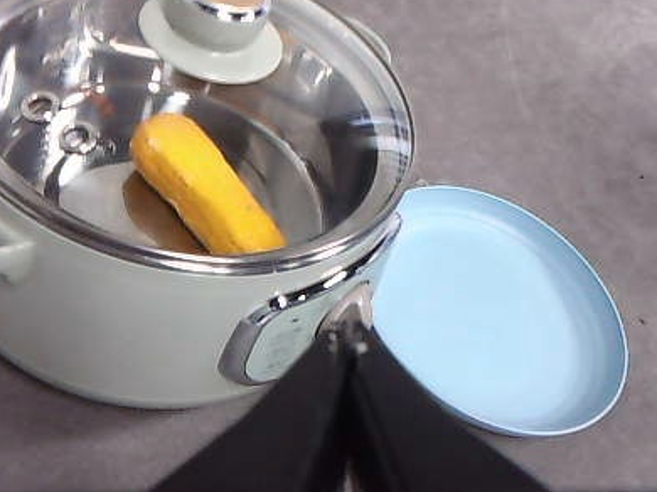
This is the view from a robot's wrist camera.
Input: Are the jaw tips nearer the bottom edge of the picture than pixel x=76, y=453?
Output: No.
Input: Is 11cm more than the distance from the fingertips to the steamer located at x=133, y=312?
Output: no
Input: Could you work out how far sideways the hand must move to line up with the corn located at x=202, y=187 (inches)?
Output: Estimate: 3.0in to the left.
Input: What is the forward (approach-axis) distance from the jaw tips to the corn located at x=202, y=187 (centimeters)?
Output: That'd be 26.4cm.
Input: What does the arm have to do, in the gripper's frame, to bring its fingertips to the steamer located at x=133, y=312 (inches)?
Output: Shift 3.5in to the left, 3.5in down and 6.8in forward.
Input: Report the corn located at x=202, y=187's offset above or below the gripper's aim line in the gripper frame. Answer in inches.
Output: The TCP, moving up or down in the end effector's frame to center on the corn located at x=202, y=187, needs to go 2.6in down.
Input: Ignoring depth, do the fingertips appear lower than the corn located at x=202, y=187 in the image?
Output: Yes.
